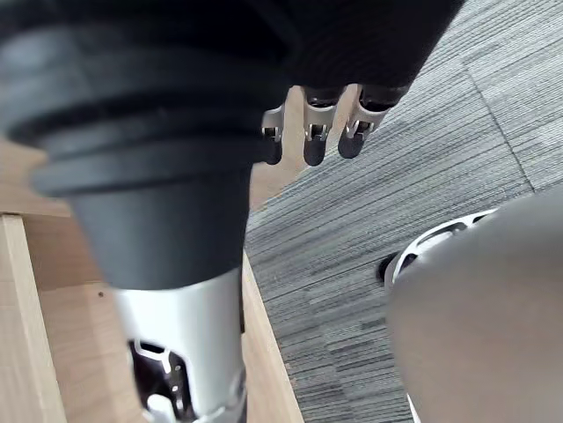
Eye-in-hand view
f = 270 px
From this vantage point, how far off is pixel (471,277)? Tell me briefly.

Somewhere near 167 mm.

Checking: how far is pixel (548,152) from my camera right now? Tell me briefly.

Close to 458 mm.

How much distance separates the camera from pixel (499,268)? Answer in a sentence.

It's roughly 151 mm from the lens.

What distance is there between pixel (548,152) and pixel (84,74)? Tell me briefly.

About 675 mm apart.

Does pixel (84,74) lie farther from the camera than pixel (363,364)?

No.

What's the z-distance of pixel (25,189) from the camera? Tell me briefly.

264 mm.

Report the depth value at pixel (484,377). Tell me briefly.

Maybe 141 mm.

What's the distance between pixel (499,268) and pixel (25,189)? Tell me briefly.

405 mm or so.

